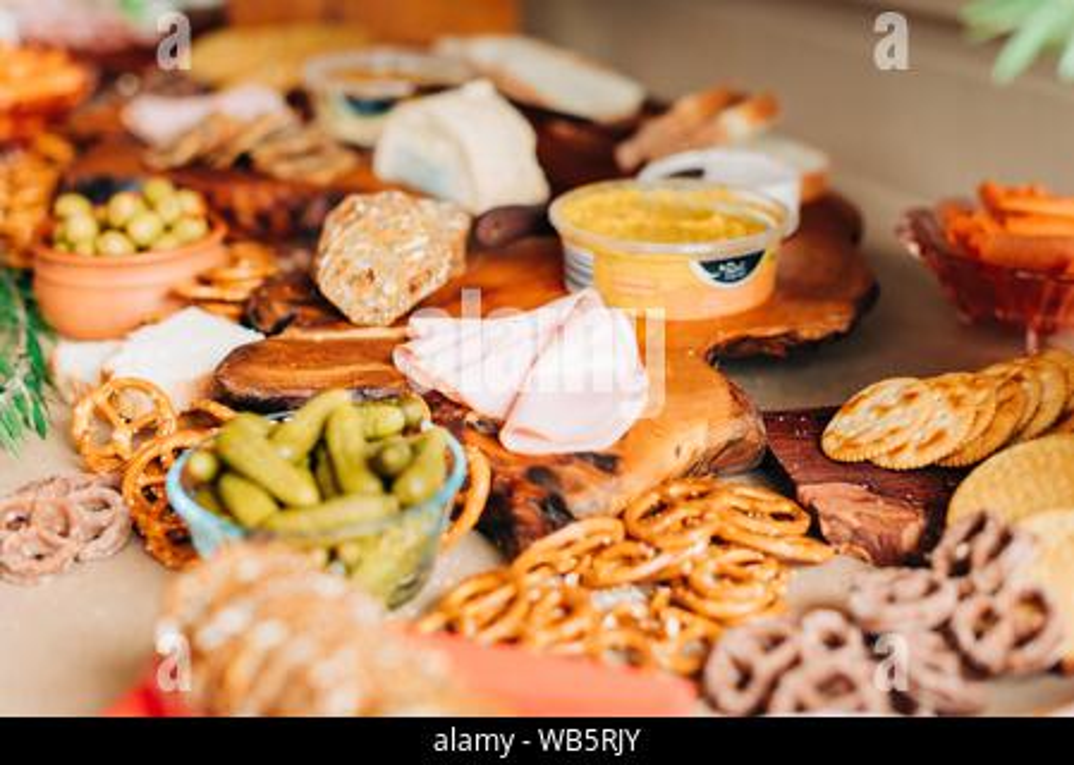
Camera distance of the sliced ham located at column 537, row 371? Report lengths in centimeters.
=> 97.2
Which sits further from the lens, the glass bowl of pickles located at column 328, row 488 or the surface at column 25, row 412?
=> surface at column 25, row 412
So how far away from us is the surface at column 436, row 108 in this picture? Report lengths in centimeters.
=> 125.2
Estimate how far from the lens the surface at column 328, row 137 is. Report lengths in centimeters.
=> 136.7
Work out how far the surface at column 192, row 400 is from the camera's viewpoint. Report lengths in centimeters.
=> 104.5
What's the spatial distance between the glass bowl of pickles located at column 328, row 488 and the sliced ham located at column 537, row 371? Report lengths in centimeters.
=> 13.8
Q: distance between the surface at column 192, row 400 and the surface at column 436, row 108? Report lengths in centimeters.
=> 29.4
